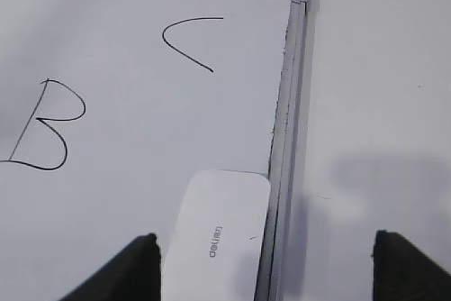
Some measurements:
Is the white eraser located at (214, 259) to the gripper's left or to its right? left
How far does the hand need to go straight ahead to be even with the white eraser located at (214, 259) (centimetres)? 13.6
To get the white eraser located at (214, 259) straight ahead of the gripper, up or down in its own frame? down
